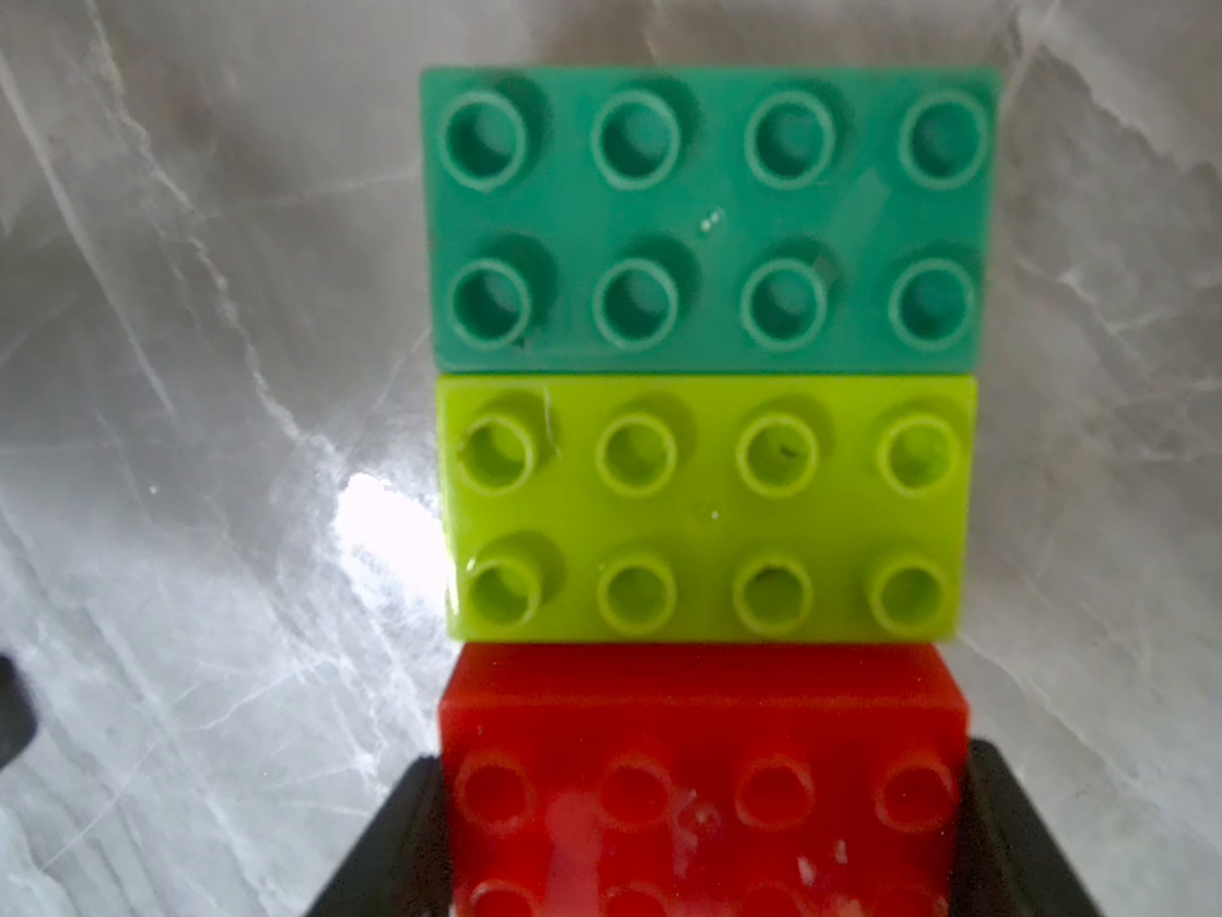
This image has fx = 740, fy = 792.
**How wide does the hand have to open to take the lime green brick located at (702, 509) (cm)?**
Approximately 3.0 cm

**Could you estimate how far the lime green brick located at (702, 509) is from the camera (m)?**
Approximately 0.086 m

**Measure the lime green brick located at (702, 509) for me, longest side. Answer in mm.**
Approximately 61 mm

